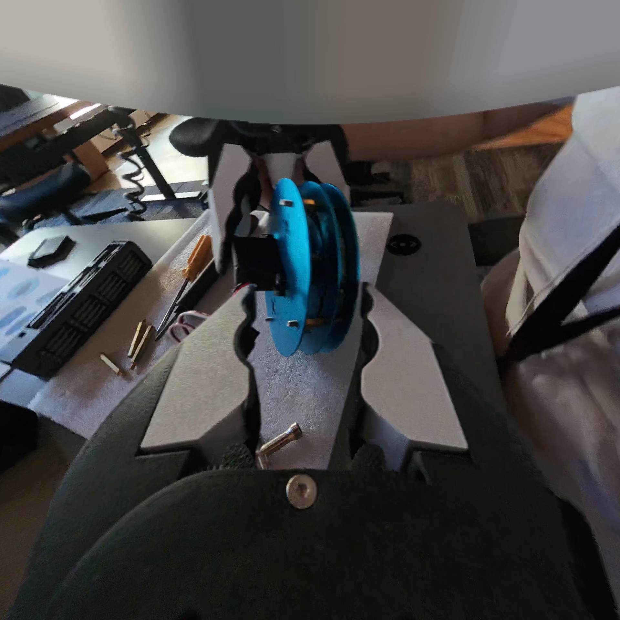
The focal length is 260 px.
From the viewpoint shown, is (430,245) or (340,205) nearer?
(340,205)

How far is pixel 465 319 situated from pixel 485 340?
0.02 metres

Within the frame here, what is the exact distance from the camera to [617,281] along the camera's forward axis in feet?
0.46

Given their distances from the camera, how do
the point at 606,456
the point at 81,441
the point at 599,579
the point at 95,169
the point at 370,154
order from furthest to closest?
1. the point at 95,169
2. the point at 370,154
3. the point at 81,441
4. the point at 606,456
5. the point at 599,579

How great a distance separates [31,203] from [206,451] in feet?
6.81

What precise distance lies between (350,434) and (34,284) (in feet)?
1.56

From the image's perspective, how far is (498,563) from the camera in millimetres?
41

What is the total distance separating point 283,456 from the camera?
0.569 ft

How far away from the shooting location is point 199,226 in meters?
0.38

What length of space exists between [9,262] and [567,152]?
69.2cm

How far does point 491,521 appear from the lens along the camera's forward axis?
4.9cm

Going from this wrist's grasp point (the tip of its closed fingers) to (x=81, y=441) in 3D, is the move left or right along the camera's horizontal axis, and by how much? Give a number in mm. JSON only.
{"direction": "left", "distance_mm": 185}

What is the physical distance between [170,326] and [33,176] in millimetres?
1380

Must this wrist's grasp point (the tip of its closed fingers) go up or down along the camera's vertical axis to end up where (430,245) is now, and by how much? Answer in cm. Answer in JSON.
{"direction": "up", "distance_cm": 5.2}

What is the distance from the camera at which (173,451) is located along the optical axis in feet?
0.20

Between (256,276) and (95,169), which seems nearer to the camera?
(256,276)

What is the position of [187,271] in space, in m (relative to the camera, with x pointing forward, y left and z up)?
(0.294, 0.139, 0.044)

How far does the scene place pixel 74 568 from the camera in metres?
0.04

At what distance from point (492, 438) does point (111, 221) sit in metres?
2.70

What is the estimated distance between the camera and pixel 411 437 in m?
0.06

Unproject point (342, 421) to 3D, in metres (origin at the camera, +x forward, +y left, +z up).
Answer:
(0.181, -0.023, -0.078)

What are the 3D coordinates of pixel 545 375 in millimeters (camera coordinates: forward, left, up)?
(166, -151, -42)

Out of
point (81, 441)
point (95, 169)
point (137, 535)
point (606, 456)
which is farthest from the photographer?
point (95, 169)

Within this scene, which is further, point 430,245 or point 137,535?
point 430,245

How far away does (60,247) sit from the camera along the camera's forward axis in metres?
0.42

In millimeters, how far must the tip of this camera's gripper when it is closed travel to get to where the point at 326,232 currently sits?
31

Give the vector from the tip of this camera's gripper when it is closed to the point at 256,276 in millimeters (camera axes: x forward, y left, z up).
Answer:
(16, 34, 7)
